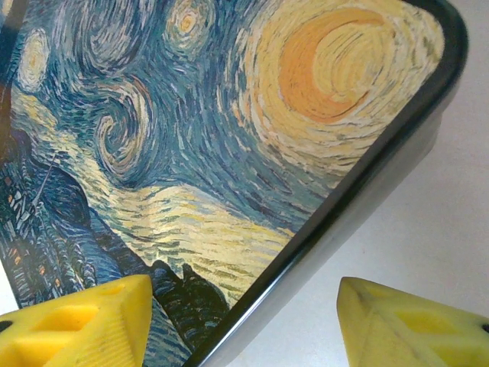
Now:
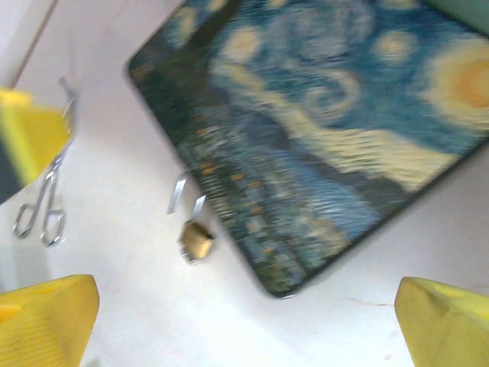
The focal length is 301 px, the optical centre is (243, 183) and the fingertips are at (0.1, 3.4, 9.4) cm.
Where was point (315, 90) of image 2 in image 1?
[103, 123]
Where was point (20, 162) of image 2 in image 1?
out of view
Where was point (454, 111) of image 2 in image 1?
[285, 134]
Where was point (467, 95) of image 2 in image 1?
[302, 97]
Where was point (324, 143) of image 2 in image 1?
[120, 214]
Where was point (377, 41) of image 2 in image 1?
[167, 16]
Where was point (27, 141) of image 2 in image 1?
out of view
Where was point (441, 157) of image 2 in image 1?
[271, 235]
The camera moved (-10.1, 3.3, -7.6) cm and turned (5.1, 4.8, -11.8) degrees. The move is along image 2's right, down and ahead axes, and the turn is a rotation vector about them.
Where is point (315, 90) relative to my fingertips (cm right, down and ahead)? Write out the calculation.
In image 1: (103, 123)
Lens distortion: small
Corrected for the turn = (103, 123) rotated by (-5.1, -4.8, 11.8) degrees = (87, 118)
Disparity in x = 87 - 315 = -228 px
Pixels from centre = 87 - 243 = -156 px
Depth = (focal length * move right - pixels from centre * move ahead) / disparity = (301 * (-10.1) - (-156) * (-7.6)) / (-228) = (-3040.1 - 1185.6) / (-228) = -4225.7 / (-228) = 18.5 cm
Right of the camera = (x - centre x) * depth / focal length = (315 - 243) * 18.5 / 301 = 4.4 cm
Down from the camera = (y - centre y) * depth / focal length = (90 - 183) * 18.5 / 301 = -5.7 cm
From the fingertips = (right, down, depth) - fingertips = (4.4, -5.7, 18.5) - (0.1, 3.4, 9.4) = (4.3, -9.1, 9.1) cm
Would closing now pinch that exact spot? no
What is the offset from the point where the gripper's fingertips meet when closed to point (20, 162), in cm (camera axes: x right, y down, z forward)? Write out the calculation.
In image 1: out of view, so can't triangulate
Depth by eye ~ 12.6 cm
Right of the camera = (x - centre x) * depth / focal length = (20 - 243) * 12.6 / 301 = -9.3 cm
Down from the camera = (y - centre y) * depth / focal length = (162 - 183) * 12.6 / 301 = -0.9 cm
From the fingertips = (right, down, depth) - fingertips = (-9.3, -0.9, 12.6) - (0.1, 3.4, 9.4) = (-9.4, -4.3, 3.2) cm
Would closing now pinch that exact spot? no
